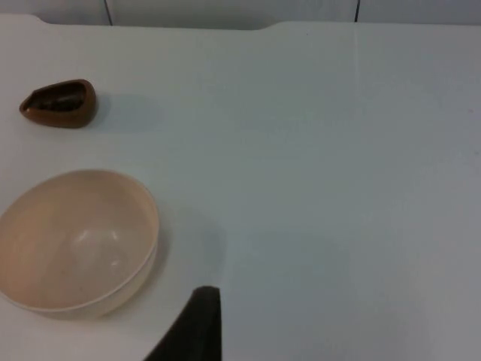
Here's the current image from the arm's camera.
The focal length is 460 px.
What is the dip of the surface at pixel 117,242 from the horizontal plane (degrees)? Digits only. 11
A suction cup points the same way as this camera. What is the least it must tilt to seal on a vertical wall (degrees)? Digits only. 48
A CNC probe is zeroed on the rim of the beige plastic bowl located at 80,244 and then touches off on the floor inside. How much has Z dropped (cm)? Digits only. 6.3
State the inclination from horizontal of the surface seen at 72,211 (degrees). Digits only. 69
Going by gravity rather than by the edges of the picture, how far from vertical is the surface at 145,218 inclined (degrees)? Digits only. 17
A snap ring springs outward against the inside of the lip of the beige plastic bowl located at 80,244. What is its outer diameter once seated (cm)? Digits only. 13.9
